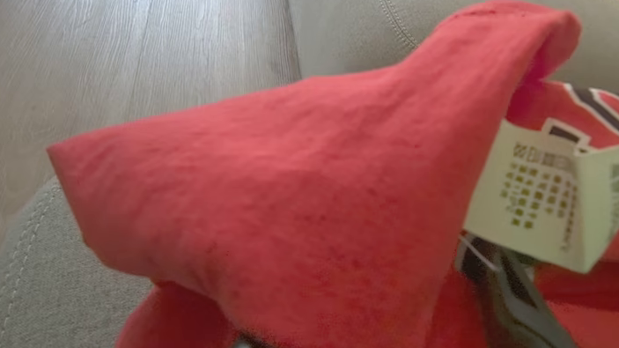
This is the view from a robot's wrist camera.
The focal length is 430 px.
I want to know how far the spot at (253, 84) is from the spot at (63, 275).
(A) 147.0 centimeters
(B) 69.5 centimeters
(B)
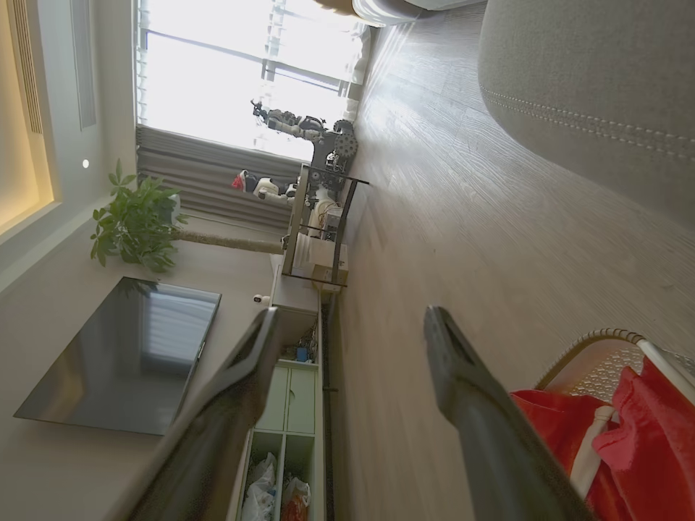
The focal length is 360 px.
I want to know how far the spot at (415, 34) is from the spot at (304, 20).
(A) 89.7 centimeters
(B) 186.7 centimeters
(B)
